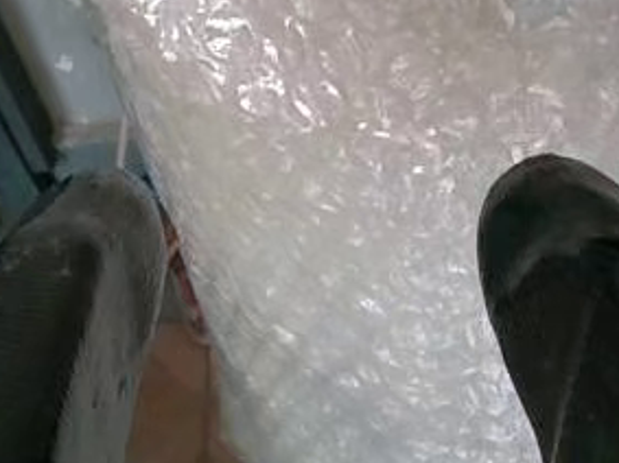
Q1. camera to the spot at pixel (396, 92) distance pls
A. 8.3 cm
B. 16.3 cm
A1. B.

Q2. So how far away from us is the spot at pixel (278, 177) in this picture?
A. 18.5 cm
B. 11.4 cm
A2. A.

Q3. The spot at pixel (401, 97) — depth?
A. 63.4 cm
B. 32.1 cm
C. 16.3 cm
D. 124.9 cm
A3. C.

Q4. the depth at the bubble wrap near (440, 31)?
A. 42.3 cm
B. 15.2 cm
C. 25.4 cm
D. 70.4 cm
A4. B.

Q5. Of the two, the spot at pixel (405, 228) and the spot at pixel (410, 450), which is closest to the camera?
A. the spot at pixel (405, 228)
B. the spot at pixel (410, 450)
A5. A.

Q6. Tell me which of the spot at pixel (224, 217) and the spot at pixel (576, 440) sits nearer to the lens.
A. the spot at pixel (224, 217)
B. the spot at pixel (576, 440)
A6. B.

